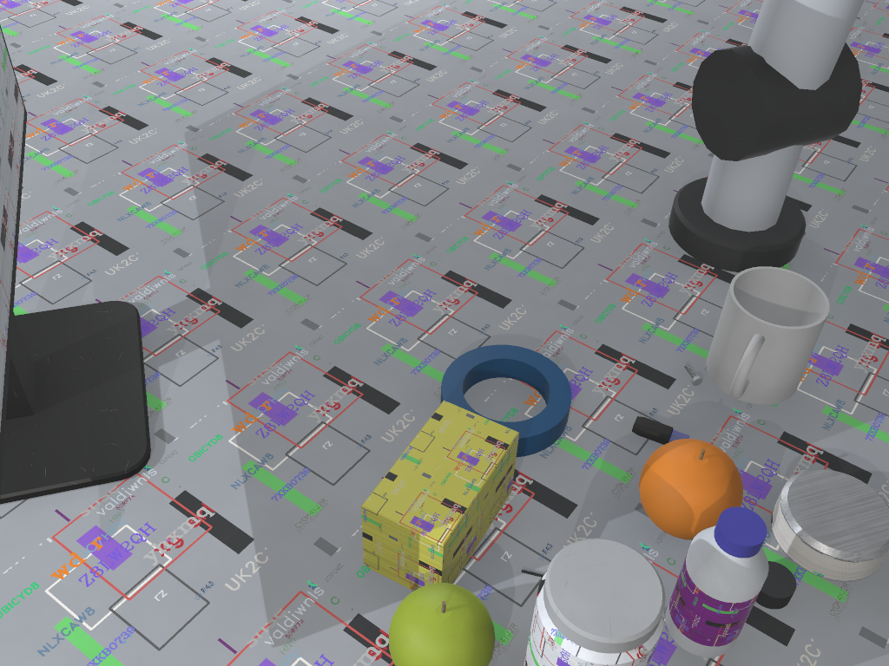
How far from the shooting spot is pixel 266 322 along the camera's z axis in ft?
2.891

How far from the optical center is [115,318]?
2.830 ft

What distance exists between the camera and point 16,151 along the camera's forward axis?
842 mm

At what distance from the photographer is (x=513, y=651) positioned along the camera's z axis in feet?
2.094

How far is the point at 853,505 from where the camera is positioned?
69.9cm

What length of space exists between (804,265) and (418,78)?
575 mm

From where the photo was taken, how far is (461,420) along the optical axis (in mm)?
697

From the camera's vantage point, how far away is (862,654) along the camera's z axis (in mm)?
646

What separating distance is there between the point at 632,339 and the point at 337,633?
403 millimetres

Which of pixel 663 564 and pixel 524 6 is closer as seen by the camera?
pixel 663 564

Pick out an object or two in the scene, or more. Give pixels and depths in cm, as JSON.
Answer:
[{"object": "bottle", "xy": [719, 584], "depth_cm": 58.6}]

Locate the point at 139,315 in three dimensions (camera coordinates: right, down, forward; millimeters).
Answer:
(-289, -17, 872)

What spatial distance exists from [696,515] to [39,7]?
123.6cm

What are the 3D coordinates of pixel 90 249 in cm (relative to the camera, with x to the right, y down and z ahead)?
(-36.7, -8.7, 95.5)

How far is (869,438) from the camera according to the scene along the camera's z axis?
2.615 feet

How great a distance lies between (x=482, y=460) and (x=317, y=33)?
89.2cm

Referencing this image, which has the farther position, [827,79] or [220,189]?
[220,189]

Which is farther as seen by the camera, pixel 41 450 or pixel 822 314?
pixel 822 314
